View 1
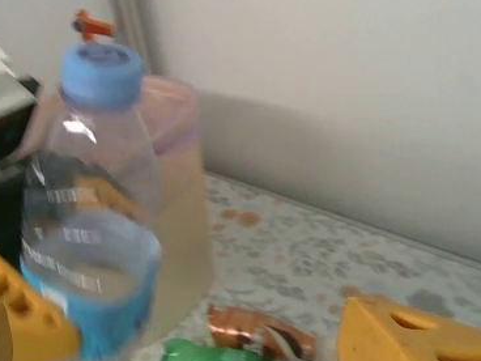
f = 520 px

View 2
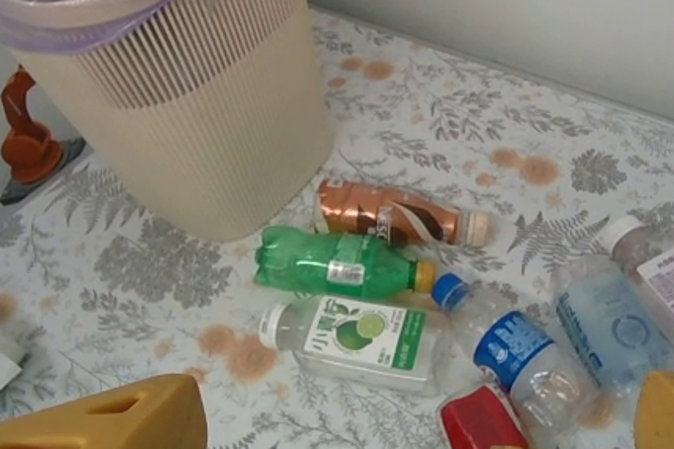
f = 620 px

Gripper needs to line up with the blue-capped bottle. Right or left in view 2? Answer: right
